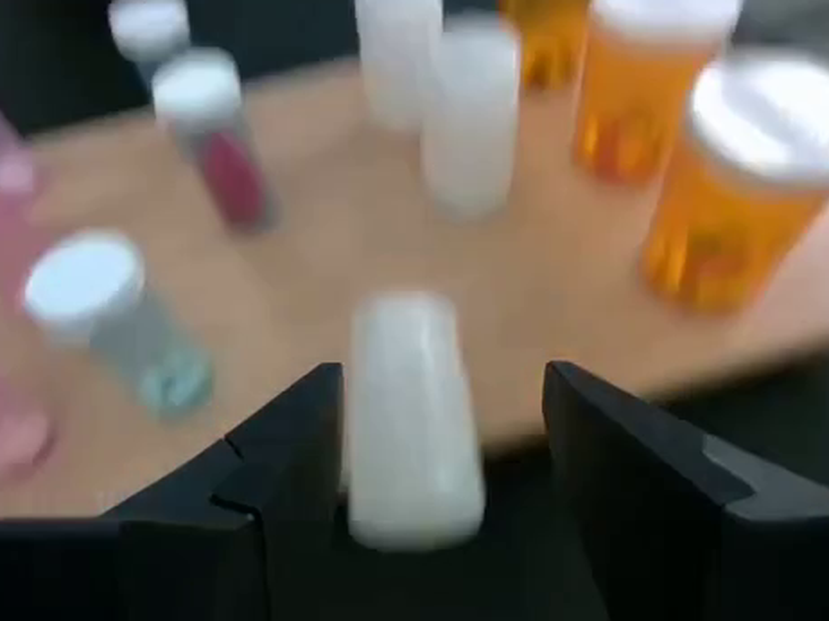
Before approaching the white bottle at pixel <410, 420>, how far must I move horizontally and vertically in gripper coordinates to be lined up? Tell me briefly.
You'd move 0.8 centimetres left and 2.3 centimetres down.

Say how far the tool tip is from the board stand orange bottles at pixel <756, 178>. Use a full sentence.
Distance from the claw tips to the board stand orange bottles at pixel <756, 178> is estimated at 9.3 centimetres.

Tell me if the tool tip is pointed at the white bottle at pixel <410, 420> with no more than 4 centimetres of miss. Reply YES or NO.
YES

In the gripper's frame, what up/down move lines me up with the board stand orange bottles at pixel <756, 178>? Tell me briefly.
It's 3.3 centimetres up in the gripper's frame.

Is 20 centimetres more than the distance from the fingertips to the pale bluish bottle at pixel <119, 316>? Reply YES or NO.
YES

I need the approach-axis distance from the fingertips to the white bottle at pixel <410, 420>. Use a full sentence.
The approach-axis offset between the TCP and the white bottle at pixel <410, 420> is 2.7 centimetres.

